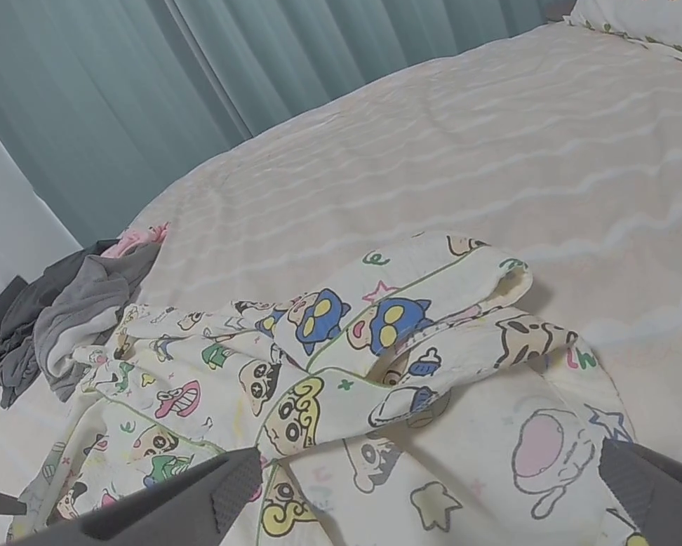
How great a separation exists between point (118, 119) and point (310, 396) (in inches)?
82.24

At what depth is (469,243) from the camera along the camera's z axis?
0.712 feet

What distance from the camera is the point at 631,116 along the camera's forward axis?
0.285 m

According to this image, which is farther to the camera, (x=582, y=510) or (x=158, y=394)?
(x=158, y=394)

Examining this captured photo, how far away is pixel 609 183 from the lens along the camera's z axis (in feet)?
0.761

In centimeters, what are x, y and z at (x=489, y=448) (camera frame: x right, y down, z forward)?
(6.4, 8.1, 14.5)

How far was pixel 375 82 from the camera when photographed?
3.295 feet

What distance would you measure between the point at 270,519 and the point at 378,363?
101mm

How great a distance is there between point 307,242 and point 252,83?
53.17 inches

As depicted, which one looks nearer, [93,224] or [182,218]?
[182,218]

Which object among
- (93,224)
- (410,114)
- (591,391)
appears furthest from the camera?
(93,224)

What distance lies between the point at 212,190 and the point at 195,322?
2.091 feet

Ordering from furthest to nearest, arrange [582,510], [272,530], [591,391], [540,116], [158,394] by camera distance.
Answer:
[540,116] → [158,394] → [272,530] → [591,391] → [582,510]

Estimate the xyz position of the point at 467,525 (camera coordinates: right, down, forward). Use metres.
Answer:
(0.046, 0.102, 0.121)

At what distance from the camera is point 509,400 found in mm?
150

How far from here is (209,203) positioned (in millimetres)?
822

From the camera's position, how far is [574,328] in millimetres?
167

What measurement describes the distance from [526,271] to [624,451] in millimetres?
124

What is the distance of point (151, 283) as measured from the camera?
594mm

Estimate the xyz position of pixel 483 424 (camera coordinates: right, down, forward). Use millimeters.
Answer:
(64, 72, 153)

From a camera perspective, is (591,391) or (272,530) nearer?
(591,391)

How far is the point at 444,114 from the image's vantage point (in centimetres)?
53.8

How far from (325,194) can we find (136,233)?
529 millimetres
